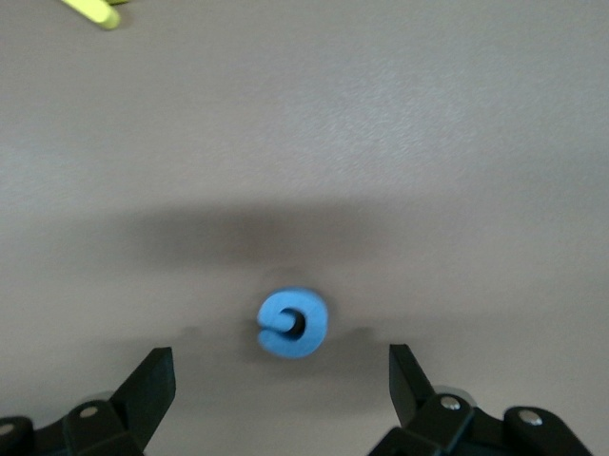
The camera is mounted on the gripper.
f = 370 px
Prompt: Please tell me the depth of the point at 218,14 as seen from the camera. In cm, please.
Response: 15.8 cm

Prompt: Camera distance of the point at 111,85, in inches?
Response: 6.4 in

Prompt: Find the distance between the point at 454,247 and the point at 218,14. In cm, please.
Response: 14.6 cm

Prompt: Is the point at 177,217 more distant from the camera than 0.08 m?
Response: yes

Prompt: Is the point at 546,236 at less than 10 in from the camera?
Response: yes

